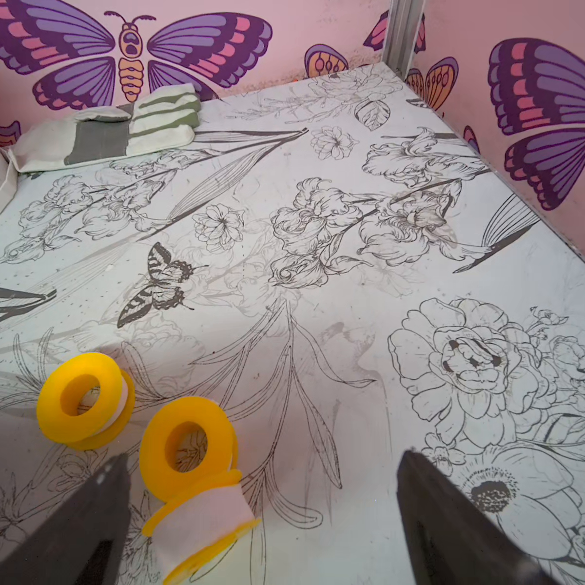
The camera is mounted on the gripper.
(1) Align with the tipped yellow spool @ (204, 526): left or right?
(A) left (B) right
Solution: (A)
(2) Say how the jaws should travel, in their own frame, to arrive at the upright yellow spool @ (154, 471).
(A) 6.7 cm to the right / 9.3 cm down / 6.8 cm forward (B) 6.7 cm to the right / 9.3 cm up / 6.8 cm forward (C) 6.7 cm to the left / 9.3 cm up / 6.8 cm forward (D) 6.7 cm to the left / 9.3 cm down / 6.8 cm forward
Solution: (D)
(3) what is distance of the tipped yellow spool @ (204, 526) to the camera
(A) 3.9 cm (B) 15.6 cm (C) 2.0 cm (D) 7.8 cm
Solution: (B)
